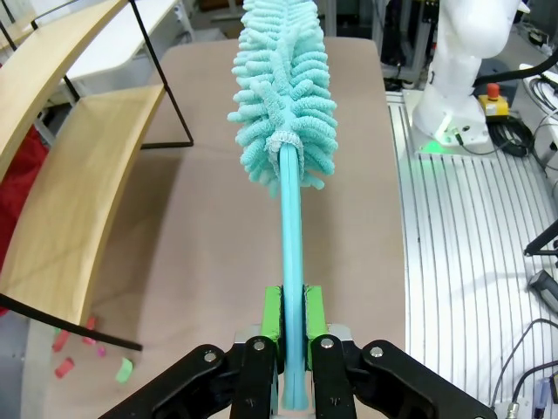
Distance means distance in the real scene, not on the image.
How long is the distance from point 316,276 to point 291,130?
33.6cm

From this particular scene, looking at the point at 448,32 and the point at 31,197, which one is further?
the point at 448,32

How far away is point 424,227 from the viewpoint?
637 millimetres

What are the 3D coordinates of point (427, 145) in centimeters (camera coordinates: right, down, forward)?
(36.1, -17.7, 73.1)

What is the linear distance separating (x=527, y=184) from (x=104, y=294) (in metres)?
1.00

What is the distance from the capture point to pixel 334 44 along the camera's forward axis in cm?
75.3

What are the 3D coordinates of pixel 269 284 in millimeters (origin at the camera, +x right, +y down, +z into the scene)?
(-22, 103, 469)

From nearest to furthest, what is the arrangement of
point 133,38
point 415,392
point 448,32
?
point 415,392 → point 448,32 → point 133,38

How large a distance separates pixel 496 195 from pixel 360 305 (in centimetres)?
49.7

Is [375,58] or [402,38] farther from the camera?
[402,38]

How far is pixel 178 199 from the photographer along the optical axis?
556 mm

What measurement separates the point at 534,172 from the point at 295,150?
86.4 cm

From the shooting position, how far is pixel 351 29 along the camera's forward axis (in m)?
2.05

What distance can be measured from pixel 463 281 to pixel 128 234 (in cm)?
66.2

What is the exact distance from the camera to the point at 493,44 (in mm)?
433

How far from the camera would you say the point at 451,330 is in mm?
530

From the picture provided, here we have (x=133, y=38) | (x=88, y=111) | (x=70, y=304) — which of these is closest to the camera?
(x=70, y=304)

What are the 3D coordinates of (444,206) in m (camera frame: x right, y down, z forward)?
(0.362, -0.021, 0.658)

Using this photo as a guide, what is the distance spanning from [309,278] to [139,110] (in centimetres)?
37.4

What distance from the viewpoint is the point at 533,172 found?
678 millimetres

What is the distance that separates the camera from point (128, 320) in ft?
1.49

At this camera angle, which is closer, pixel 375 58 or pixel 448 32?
pixel 448 32

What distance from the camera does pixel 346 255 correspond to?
48.1 cm
